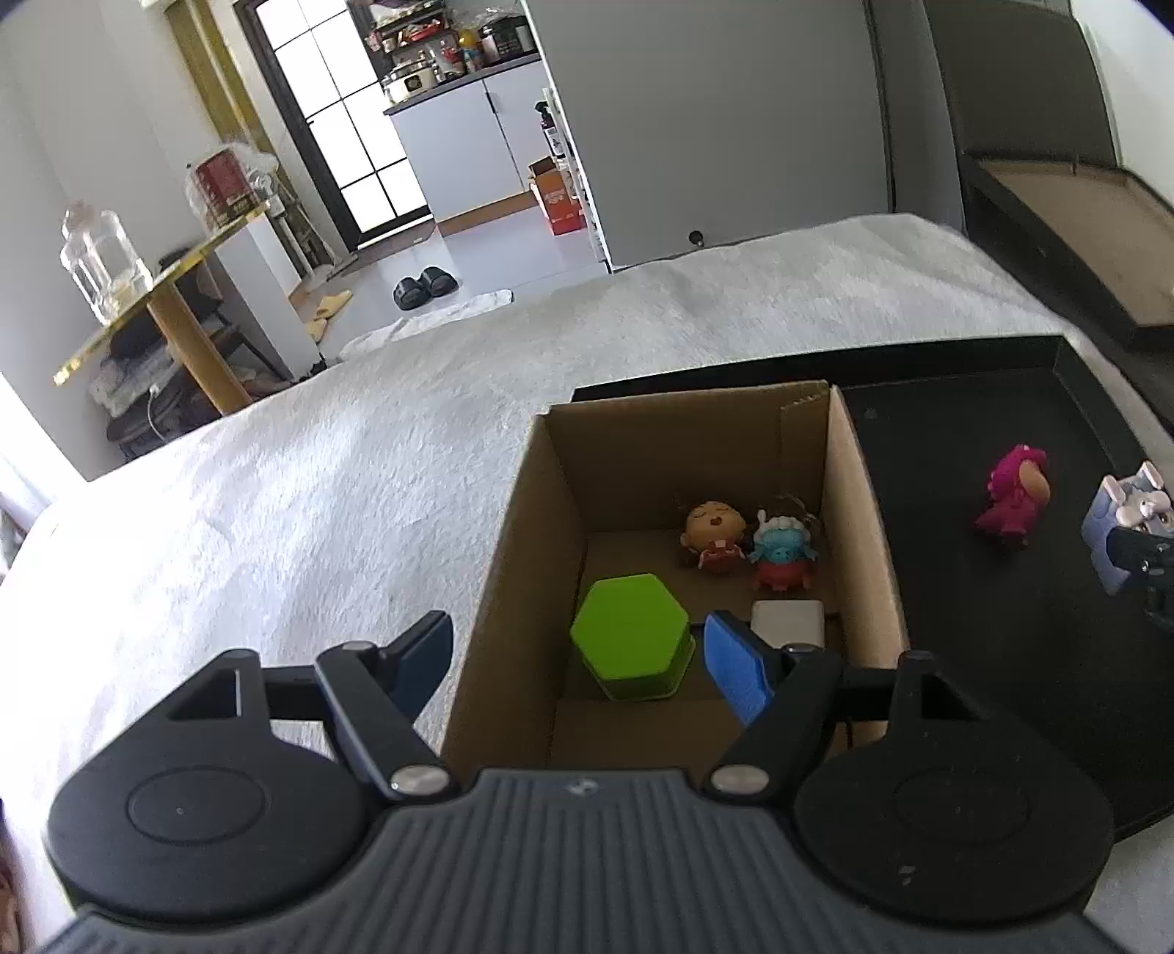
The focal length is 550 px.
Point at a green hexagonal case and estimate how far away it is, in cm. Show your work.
Location: (632, 633)
Endpoints: (574, 647), (690, 631)
Apparent size = sqrt((690 - 574)^2 + (647 - 631)^2) = 117 px
True size ≈ 4.8 cm
Depth = focal length * true size / apparent size = 550 * 4.8 / 117 = 22.6 cm
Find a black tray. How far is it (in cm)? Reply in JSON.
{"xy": [1027, 622], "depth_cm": 20.5}
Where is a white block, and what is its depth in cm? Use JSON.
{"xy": [786, 622], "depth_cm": 22.8}
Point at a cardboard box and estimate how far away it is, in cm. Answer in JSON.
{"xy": [527, 508], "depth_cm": 23.9}
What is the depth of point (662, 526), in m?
0.309
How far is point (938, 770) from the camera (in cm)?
5.3
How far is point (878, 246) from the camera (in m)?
0.463
